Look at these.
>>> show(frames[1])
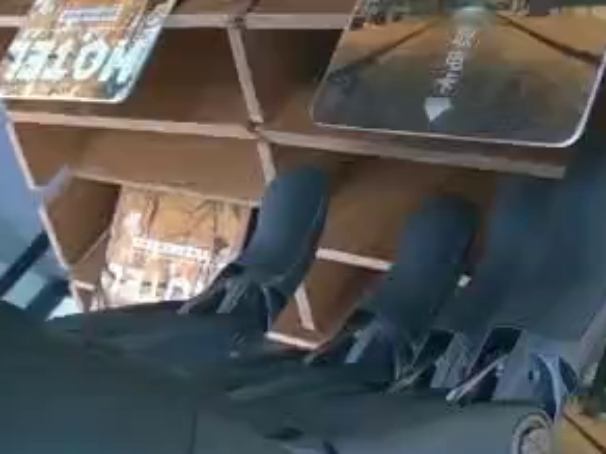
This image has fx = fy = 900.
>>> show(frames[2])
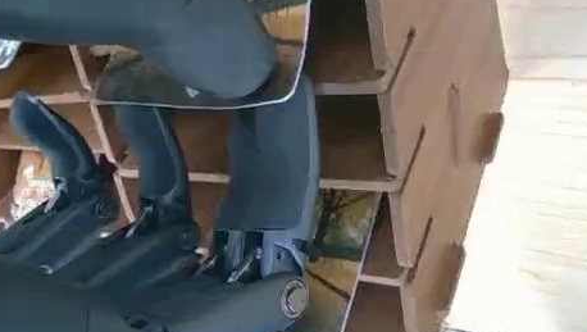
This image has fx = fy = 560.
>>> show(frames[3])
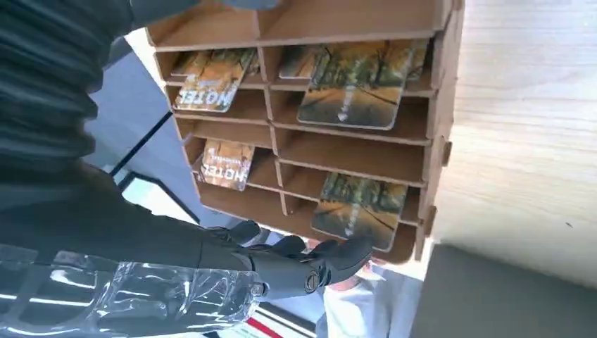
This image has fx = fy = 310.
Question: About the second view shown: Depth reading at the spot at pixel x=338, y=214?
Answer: About 16.5 centimeters.

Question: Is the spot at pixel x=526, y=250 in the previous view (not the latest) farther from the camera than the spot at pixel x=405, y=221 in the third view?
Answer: Yep.

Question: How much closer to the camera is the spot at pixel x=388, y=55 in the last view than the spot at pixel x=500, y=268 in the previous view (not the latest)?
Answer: 17.4 centimeters.

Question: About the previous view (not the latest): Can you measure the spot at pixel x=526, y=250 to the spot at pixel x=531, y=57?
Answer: About 12.8 centimeters.

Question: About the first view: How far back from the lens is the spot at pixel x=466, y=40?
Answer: About 14.4 centimeters.

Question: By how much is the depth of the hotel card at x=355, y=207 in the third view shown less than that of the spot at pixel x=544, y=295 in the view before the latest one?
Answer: 14.0 centimeters.

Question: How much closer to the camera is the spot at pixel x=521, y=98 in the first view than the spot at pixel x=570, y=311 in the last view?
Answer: 19.8 centimeters.

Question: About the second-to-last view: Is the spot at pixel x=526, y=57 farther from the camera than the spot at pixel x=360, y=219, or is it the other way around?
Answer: The spot at pixel x=526, y=57.

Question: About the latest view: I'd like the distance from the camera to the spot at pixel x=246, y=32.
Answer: About 18.4 centimeters.

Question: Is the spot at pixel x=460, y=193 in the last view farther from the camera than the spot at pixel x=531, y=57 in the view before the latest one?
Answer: Yep.

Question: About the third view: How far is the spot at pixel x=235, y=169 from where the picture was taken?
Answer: About 23.9 centimeters.

